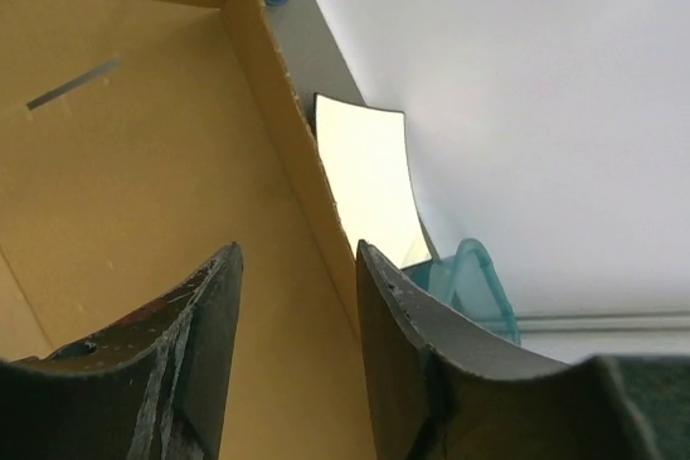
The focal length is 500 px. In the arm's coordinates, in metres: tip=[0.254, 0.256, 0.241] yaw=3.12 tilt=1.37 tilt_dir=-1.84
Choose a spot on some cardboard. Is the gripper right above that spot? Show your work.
Cardboard: at (125, 131)
Going straight down, the gripper lands at: (6, 309)
Error right in the picture ~ 0.012 m
Error up in the picture ~ 0.091 m
Picture right, in the arm's axes = (cos(yaw), sin(yaw)) = (cos(3.12), sin(3.12)) = (-1.000, 0.022)
Picture up, in the arm's axes = (-sin(yaw), cos(yaw)) = (-0.022, -1.000)
Move = error right * picture right + error up * picture up = 0.012 * (-1.000, 0.022) + 0.091 * (-0.022, -1.000) = (-0.014, -0.091) m
Goal = tip + move = (0.254, 0.256) + (-0.014, -0.091) = (0.240, 0.165) m
Length of the move = sqrt((-0.014)**2 + (-0.091)**2) = 0.092 m
Lined up (within 0.02 m)? 0.092 >= 0.02, so no
